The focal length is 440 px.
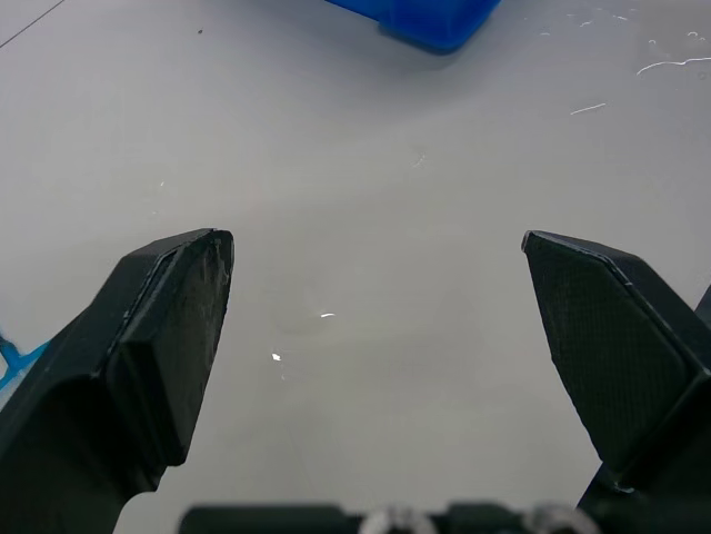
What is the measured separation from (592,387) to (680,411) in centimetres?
1.7

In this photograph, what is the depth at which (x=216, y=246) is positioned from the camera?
0.087 metres

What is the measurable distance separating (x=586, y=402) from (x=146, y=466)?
73 millimetres

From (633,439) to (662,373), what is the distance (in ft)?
0.041

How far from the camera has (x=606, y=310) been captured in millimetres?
70

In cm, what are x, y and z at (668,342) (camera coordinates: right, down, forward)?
(4.3, 1.0, 5.8)

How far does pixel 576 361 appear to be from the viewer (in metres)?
0.079

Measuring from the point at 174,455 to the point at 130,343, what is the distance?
0.076ft

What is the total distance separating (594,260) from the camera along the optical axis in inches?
2.87

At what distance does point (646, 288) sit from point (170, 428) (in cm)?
7.6

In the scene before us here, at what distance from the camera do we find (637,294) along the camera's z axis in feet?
0.212

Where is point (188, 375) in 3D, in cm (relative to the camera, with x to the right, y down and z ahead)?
(-2.7, 1.8, 7.1)

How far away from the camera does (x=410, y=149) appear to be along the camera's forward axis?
198 mm

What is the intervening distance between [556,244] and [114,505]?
8.7 cm

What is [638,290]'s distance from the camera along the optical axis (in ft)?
0.213

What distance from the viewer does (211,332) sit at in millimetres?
85

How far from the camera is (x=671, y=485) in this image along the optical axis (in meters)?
0.060

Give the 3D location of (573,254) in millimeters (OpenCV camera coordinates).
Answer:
(40, -2, 79)
